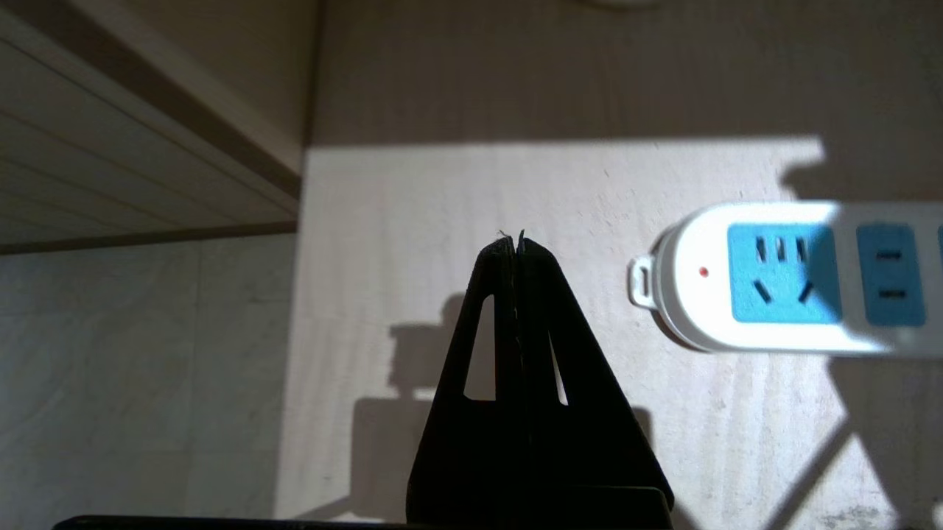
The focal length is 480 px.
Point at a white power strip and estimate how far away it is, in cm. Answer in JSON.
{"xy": [796, 277], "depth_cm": 16.6}
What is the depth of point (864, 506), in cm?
17.6
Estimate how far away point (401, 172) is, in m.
0.219
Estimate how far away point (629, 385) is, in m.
0.191
